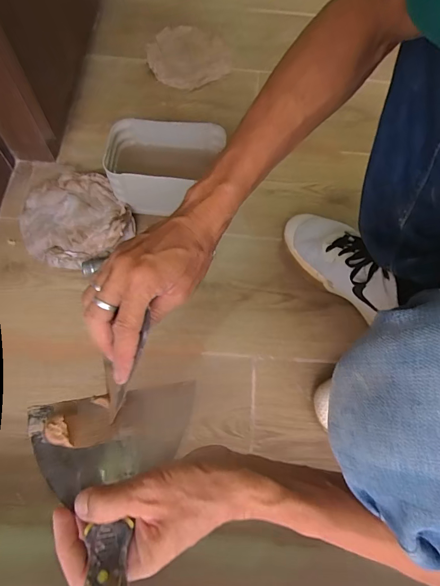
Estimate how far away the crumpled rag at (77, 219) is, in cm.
56.8
